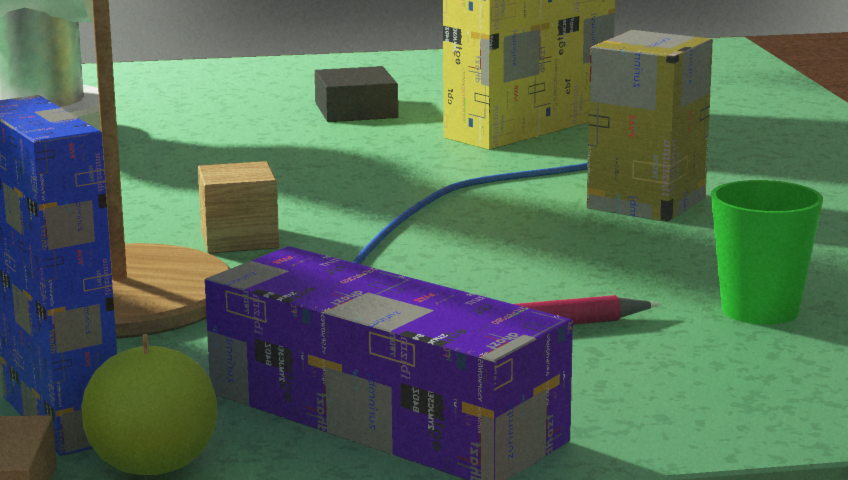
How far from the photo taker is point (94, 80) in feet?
5.74

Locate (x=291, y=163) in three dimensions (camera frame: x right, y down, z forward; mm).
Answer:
(-111, -64, 1460)

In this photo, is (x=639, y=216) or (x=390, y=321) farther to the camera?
(x=639, y=216)

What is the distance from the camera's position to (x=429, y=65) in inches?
70.93

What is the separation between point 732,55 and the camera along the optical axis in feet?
6.02

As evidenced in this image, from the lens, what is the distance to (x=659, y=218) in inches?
51.35

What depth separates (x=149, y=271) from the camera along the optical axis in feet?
3.83

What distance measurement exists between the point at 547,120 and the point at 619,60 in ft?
0.84

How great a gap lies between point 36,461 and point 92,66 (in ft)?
3.28

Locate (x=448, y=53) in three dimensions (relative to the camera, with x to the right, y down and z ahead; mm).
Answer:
(21, -161, 1503)

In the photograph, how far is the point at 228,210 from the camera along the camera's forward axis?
4.050 ft

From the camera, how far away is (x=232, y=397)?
996 millimetres

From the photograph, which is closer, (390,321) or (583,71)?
(390,321)

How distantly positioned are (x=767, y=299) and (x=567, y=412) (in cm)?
22.0

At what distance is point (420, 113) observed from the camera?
1.61m

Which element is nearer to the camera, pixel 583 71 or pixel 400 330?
pixel 400 330

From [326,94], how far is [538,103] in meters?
0.20
